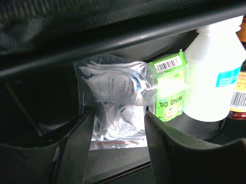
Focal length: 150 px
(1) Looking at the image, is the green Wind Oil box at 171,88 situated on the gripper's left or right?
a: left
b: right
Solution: b
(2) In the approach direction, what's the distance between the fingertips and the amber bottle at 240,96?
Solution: 1.1 centimeters.
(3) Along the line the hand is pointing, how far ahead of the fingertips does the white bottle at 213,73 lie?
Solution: 0.5 centimeters.
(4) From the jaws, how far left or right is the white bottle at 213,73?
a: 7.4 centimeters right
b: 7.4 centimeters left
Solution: a
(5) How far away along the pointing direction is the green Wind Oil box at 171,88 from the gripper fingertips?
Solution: 0.6 centimeters.
